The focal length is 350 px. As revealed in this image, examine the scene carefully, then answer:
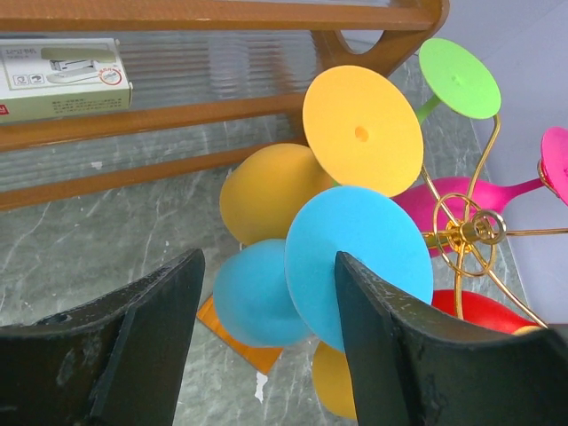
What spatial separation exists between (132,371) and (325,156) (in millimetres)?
122

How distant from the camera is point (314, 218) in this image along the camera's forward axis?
0.500 ft

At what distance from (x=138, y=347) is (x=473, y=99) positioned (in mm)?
270

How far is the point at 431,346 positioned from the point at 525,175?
2.862ft

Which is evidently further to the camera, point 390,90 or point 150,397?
point 390,90

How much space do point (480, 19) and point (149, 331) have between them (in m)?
0.89

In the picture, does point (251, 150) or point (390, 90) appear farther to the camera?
point (251, 150)

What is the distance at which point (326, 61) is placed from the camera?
1.537 feet

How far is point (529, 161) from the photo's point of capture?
29.60 inches

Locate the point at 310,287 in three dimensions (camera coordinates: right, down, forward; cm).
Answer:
(1.1, 3.0, 14.5)

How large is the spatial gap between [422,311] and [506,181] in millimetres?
868

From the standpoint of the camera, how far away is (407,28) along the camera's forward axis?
1.044ft

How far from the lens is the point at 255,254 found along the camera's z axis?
0.23 meters

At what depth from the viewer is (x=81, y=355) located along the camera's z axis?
61 millimetres

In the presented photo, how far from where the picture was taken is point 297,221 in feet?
0.49

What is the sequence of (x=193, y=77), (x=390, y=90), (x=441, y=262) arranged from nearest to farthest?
1. (x=390, y=90)
2. (x=193, y=77)
3. (x=441, y=262)

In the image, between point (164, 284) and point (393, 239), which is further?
point (393, 239)

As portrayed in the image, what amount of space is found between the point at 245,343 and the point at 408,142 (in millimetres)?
172

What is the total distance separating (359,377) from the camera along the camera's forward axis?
0.357 ft

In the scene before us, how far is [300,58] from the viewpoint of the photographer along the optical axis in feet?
1.64

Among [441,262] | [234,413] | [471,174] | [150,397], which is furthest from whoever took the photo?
[471,174]

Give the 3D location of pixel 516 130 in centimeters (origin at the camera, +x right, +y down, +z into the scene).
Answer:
(52.7, -19.2, 77.3)

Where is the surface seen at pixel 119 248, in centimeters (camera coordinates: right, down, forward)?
(-20.6, 4.1, 43.5)
